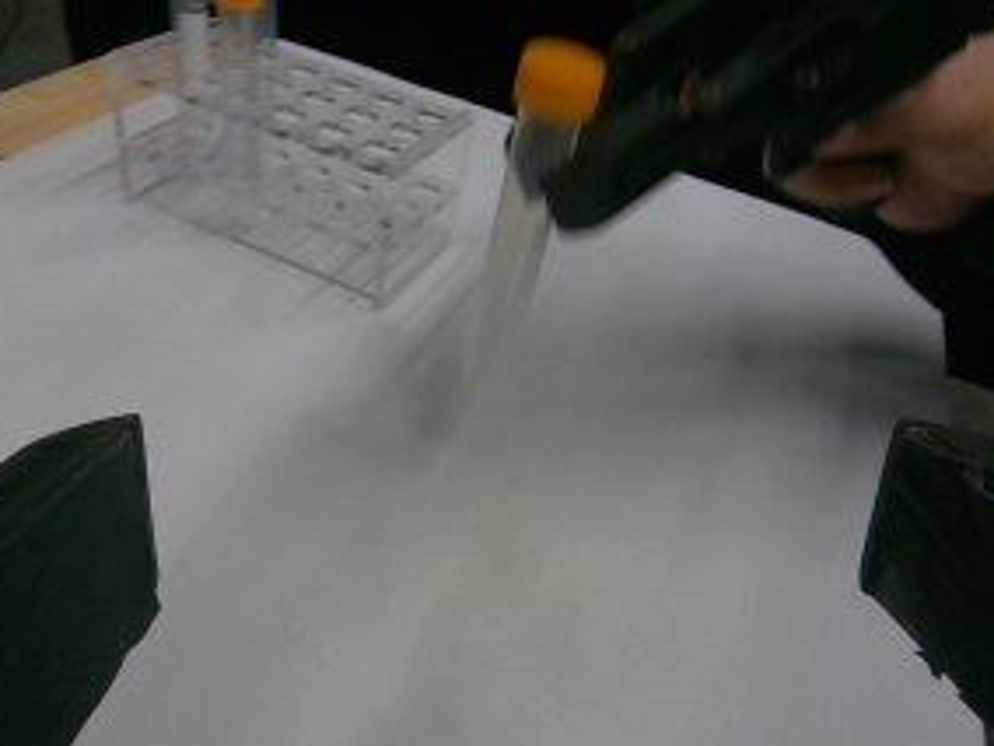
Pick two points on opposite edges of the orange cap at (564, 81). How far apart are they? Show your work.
Real span ~ 2.0 cm
Edges: (520, 73), (599, 88)
Span in pixels = sqrt((599 - 520)**2 + (88 - 73)**2) = 80 px
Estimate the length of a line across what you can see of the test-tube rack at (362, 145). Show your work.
Real span ~ 9.9 cm
Edges: (246, 243), (311, 58)
Span in pixels = sqrt((311 - 246)**2 + (243 - 58)**2) = 196 px
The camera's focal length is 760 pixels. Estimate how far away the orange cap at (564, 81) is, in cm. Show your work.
Distance = focal length * real span / span in pixels = 760 * 2.0 / 80 = 19.0 cm
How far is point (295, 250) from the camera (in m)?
0.379
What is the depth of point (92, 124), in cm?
44.7
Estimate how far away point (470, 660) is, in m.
0.241
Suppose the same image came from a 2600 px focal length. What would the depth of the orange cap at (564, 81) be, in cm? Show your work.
Distance = focal length * real span / span in pixels = 2600 * 2.0 / 80 = 65.0 cm
